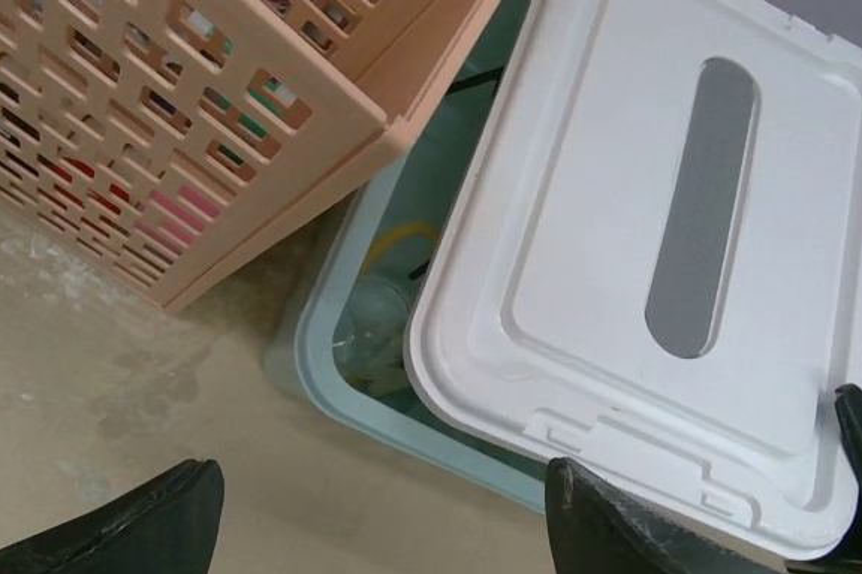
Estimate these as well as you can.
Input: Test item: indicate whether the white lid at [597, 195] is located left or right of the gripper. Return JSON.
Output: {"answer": "right"}
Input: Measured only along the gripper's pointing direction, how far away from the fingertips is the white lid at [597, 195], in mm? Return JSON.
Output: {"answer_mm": 158}
